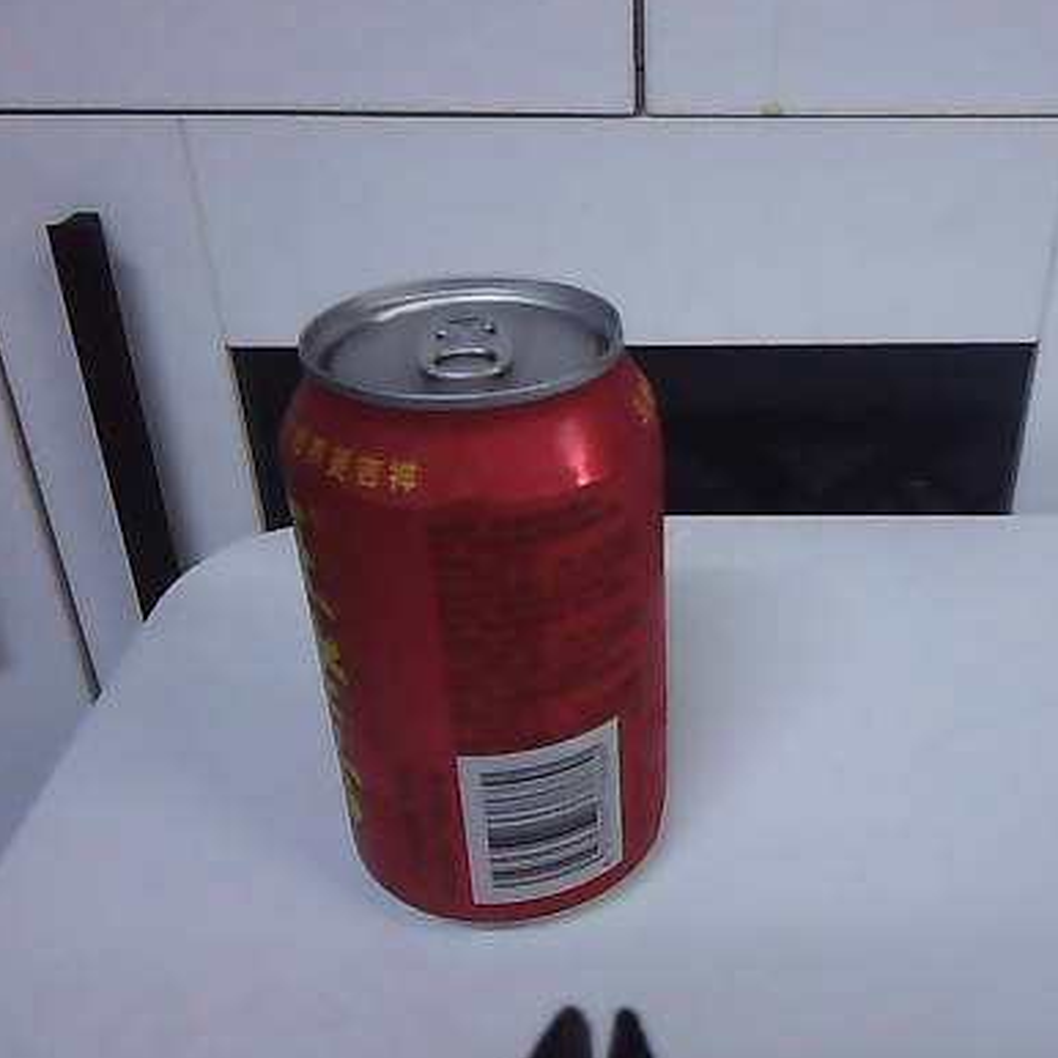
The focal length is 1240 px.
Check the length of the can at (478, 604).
12.3cm.
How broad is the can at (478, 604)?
6.3cm.
